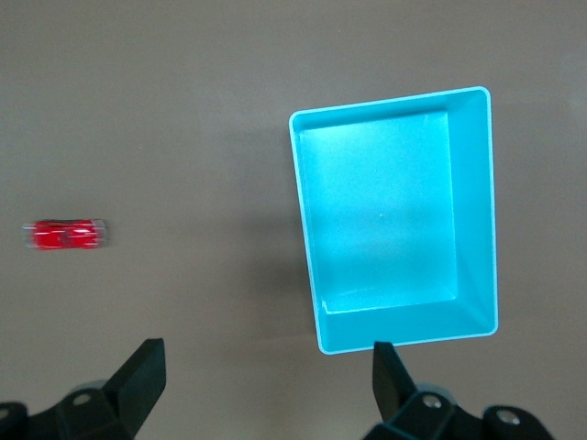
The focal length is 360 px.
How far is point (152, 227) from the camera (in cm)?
54.7
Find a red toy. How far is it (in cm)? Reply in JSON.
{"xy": [46, 234], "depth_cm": 52.9}
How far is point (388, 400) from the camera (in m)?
0.123
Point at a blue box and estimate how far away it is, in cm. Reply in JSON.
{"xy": [394, 173], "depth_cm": 52.8}
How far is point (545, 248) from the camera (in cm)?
54.7
